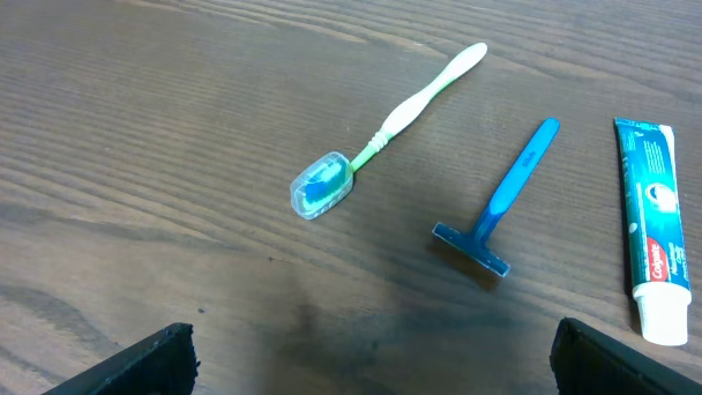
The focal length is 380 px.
Operator: Were the teal Colgate toothpaste tube moved across to the gripper's other side, would it appear right of the gripper in the image?
Robot: no
Operator: If only the left half of the picture were kept, would the teal Colgate toothpaste tube be cropped out?
Robot: yes
